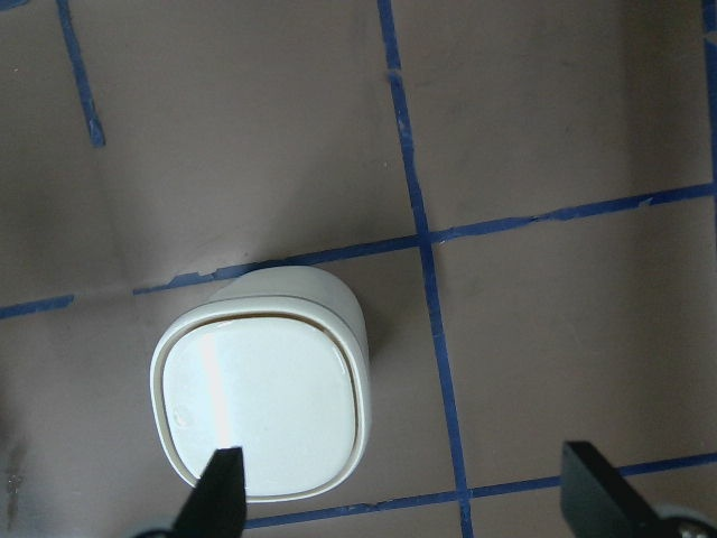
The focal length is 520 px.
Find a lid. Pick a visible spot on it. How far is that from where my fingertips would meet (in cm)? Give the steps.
Where the fingertips would meet: pixel (399, 456), depth ≈ 16.0 cm
Lid: pixel (262, 386), depth ≈ 30.6 cm
Forward = object depth - fingertip depth = 30.6 - 16.0 = 14.6 cm
Right of the fingertips ≈ -6.9 cm
Down from the fingertips ≈ 1.1 cm
Distance = √(forward² + right² + down²) = √(14.6² + (-6.9)² + 1.1²) = 16.2 cm
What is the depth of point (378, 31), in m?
0.394
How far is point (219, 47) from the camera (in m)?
0.400
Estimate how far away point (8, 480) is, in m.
0.484
